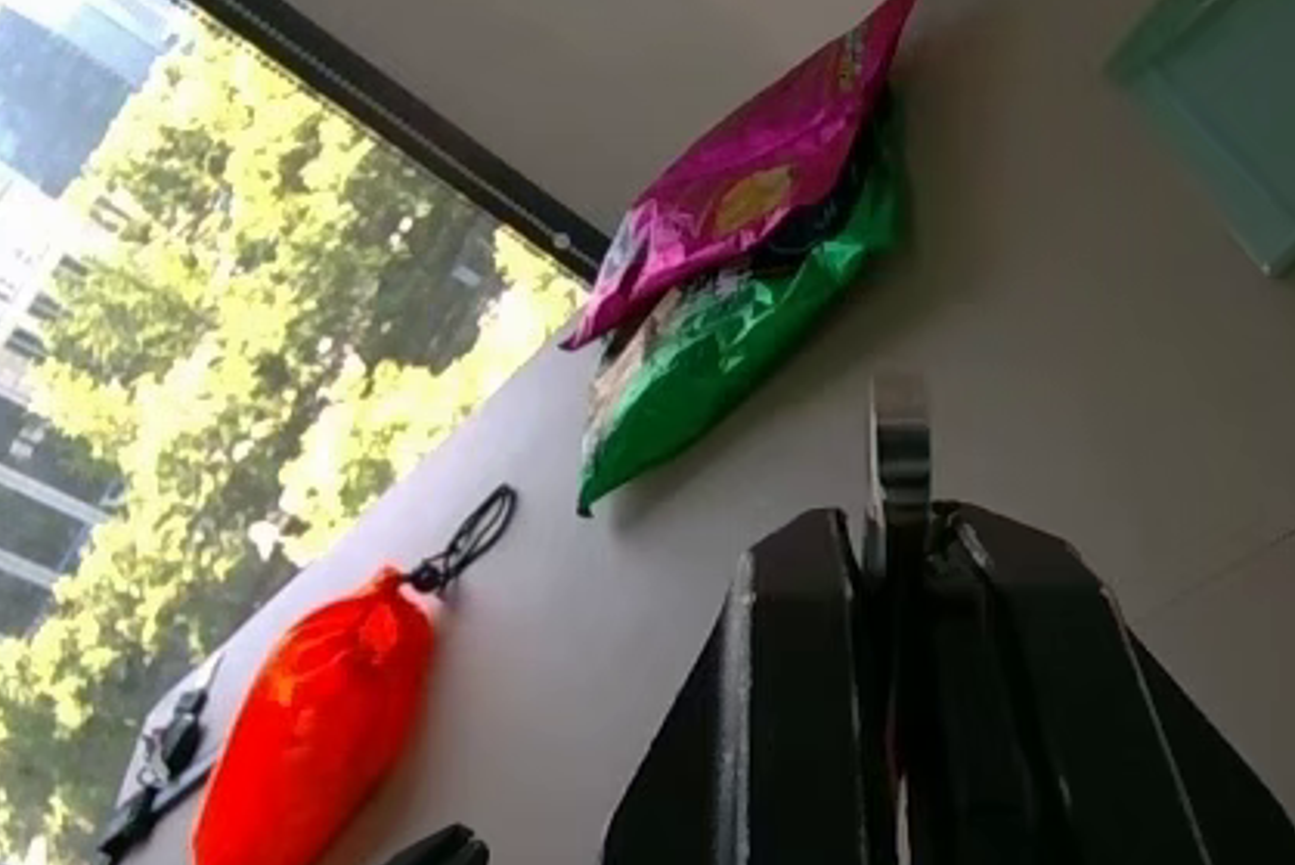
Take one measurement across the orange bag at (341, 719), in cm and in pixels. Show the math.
Actual size ≈ 7.9 cm
Endpoints: (260, 669), (397, 754)
Size in the image = √((397 − 260)² + (754 − 669)²) = 161 px
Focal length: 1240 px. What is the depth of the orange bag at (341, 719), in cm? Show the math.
Depth = focal length × actual size ÷ size in the image = 1240 × 7.9 ÷ 161 = 60.8 cm
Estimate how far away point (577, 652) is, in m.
0.526
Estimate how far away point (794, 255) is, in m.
0.509
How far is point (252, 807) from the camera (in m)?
0.593
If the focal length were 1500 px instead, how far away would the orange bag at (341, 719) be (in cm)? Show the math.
Depth = focal length × actual size ÷ size in the image = 1500 × 7.9 ÷ 161 = 73.6 cm
